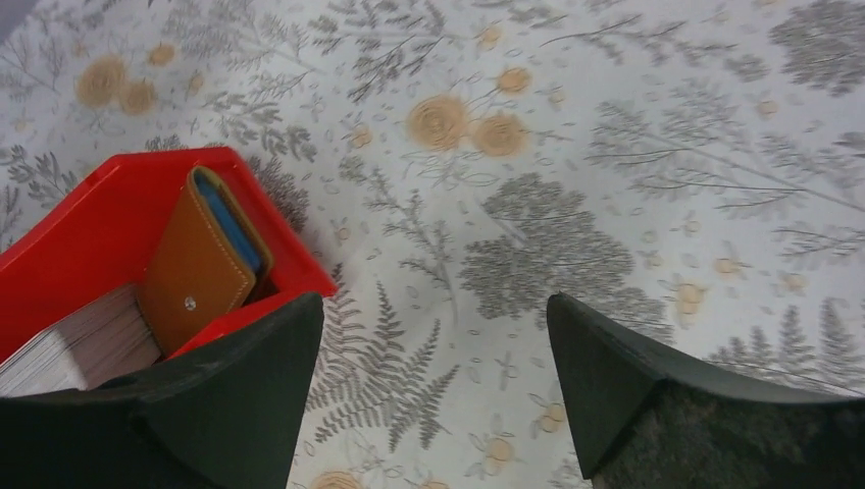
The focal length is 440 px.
the red plastic bin at (85, 252) fingertip range (inches) = 8.4
approach-axis distance from fingertips to the card holder at (211, 262) (inches) = 2.3
required lateral move for the card holder at (211, 262) = left
